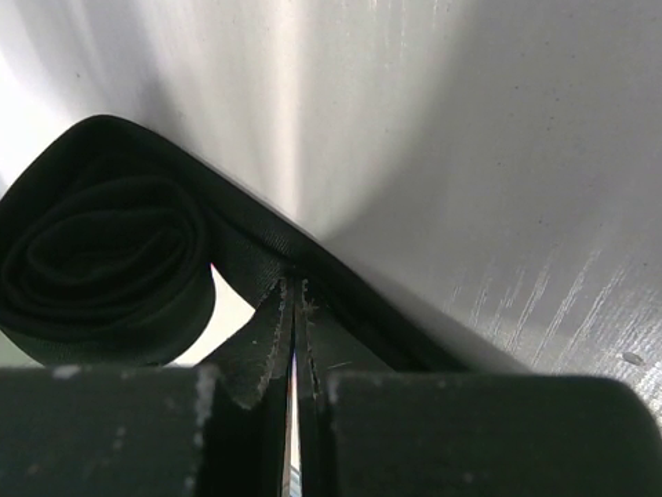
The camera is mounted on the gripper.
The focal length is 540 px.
> Tell me if the surface at (x=400, y=439) is farther away than the surface at (x=253, y=180). Return a boolean.
false
> Tell me if the surface at (x=603, y=279) is farther away than the surface at (x=59, y=108). Return a boolean.
false
> Tell me if the surface at (x=415, y=158) is farther away than the surface at (x=193, y=115). Return a boolean.
false
